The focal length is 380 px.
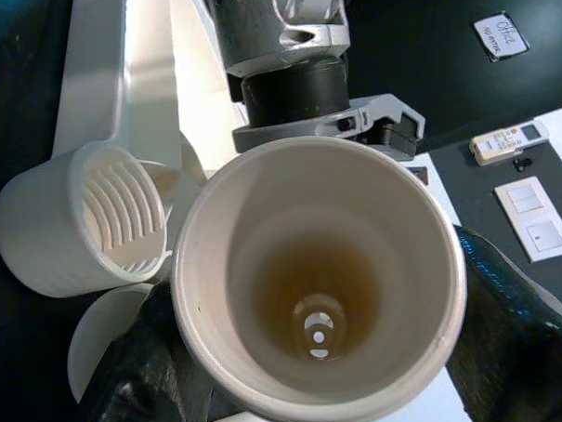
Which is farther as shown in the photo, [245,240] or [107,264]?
[107,264]

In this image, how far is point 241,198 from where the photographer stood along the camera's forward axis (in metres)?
0.069

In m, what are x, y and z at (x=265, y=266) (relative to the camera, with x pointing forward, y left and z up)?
(0.085, 0.004, -0.012)

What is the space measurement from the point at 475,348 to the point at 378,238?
2.5 cm

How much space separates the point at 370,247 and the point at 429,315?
19mm

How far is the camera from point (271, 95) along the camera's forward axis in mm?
151

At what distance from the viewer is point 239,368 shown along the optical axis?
2.53 inches

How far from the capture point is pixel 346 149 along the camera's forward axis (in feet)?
0.216

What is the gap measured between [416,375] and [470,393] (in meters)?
0.019

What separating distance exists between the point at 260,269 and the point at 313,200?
0.019 meters

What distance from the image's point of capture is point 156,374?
0.199 feet

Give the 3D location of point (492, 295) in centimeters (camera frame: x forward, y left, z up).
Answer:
(6.3, -3.5, -1.4)

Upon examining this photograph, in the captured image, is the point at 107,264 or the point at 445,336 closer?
the point at 445,336

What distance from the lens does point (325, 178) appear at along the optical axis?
0.071 meters

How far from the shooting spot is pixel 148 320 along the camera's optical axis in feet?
0.211

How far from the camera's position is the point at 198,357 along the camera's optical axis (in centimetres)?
6.1

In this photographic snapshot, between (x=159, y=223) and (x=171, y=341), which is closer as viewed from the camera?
(x=171, y=341)

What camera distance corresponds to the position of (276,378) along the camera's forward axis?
6.8cm

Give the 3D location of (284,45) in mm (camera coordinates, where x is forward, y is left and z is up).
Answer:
(136, -1, 60)

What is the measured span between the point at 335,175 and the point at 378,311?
3.2cm
